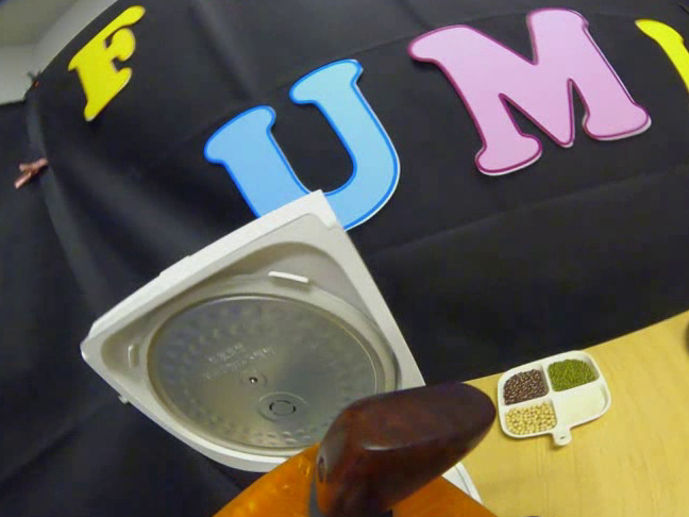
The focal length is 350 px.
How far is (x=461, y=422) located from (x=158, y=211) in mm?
739

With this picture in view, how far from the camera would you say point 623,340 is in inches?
15.46

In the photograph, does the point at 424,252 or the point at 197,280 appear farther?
the point at 424,252

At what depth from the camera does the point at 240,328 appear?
20.4 centimetres

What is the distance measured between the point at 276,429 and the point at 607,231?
583 millimetres

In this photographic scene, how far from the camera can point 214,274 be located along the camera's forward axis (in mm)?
185

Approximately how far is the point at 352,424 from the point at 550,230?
21.23 inches

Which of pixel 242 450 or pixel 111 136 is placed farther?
pixel 111 136

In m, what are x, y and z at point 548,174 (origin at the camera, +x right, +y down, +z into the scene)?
(0.317, -0.159, 0.452)

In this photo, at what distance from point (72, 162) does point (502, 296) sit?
3.419 feet

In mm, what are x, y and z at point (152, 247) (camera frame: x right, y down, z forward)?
(-418, -39, 659)

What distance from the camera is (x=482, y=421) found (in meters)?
0.058

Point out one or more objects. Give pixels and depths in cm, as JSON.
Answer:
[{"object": "white divided dish", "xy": [552, 397], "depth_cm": 36.5}, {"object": "wooden spoon", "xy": [398, 446], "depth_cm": 5.5}]

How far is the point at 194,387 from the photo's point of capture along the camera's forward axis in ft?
0.738

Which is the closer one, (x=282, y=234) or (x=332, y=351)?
(x=282, y=234)

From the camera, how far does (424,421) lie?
59 mm

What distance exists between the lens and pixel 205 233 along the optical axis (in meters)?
0.651

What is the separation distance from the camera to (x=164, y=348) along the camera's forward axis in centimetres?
20.5
